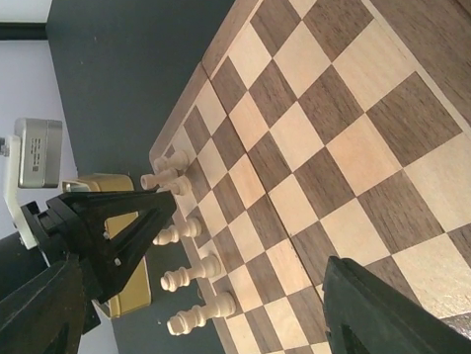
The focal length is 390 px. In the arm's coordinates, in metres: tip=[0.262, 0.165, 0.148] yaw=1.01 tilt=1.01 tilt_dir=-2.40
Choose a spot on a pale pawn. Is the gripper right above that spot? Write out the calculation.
Pale pawn: at (208, 267)
Spot straight below the gripper: (443, 189)
Gap right in the image ≈ -0.159 m
Gap up in the image ≈ -0.112 m
Image right, in the arm's axes = (cos(yaw), sin(yaw)) = (cos(1.01), sin(1.01)) = (0.532, 0.847)
Image up, in the arm's axes = (-sin(yaw), cos(yaw)) = (-0.847, 0.532)
Move = gap right × image right + gap up × image up = -0.159 × (0.532, 0.847) + (-0.112) × (-0.847, 0.532) = (0.010, -0.194) m
New position = tip + move = (0.262, 0.165) + (0.010, -0.194) = (0.272, -0.029) m
Distance to move = √(0.010² + (-0.194)²) = 0.194 m
Lined up (within 0.02 m)? 0.194 ≥ 0.02, so no
